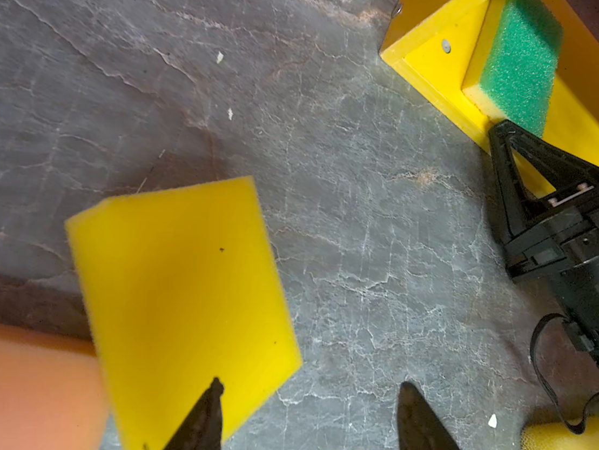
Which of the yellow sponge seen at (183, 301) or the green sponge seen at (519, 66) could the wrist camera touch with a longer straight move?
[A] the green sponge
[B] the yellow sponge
A
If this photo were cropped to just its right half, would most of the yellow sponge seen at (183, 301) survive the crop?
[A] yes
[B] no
B
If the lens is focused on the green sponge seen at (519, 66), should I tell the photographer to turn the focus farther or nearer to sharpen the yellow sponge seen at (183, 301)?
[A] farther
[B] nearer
B
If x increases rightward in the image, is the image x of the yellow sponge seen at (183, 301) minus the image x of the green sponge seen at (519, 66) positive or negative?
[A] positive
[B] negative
B
